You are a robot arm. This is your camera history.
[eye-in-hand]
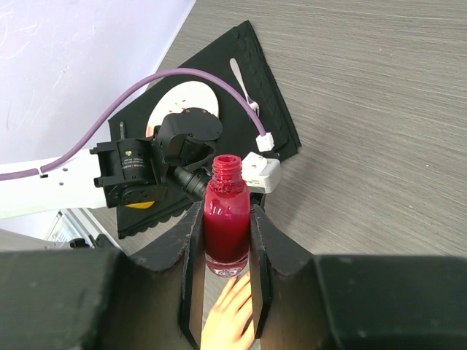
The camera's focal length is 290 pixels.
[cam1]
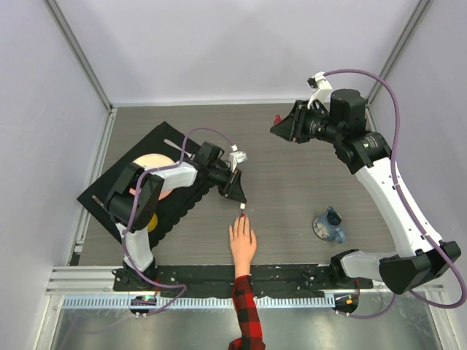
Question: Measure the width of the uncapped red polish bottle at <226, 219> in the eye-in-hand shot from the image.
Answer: I'd put it at 0.8 in.

